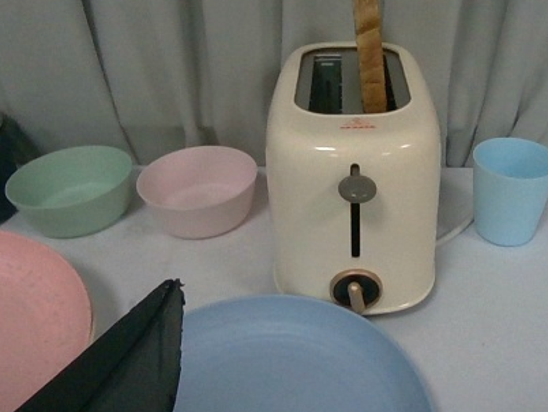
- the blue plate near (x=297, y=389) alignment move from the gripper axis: Left by 37mm, down by 252mm.
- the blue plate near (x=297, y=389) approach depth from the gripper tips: 167mm.
